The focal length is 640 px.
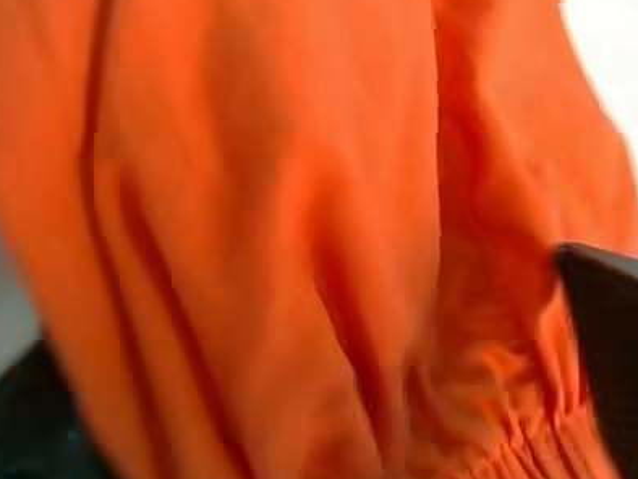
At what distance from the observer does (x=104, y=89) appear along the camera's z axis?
6.5 cm

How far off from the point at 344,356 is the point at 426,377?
0.023m

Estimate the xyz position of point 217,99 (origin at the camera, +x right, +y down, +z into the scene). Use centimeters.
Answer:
(-1.1, -1.6, 7.1)

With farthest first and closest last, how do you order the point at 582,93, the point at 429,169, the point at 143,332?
the point at 582,93, the point at 429,169, the point at 143,332

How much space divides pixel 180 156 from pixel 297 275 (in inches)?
0.73

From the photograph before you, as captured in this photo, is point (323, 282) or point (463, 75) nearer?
point (323, 282)

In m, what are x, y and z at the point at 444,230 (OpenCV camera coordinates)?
(0.021, -0.002, 0.109)

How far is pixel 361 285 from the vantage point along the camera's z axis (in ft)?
0.269

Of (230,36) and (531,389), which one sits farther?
(531,389)

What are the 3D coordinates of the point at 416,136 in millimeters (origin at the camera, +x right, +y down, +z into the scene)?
(15, -16, 97)

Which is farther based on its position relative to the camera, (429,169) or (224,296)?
(429,169)

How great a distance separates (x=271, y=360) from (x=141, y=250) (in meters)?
0.018

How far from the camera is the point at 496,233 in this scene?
0.107m

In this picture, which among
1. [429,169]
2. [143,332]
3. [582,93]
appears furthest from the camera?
[582,93]

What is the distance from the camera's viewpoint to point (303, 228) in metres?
0.074

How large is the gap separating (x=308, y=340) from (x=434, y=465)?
0.105 feet

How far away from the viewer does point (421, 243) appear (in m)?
0.097

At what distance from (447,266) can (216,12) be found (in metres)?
0.057

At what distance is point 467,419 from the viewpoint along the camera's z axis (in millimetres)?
96

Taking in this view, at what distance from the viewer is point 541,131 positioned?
0.383 feet

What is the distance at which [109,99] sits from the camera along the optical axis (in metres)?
0.065

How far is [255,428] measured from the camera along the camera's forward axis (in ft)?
0.229
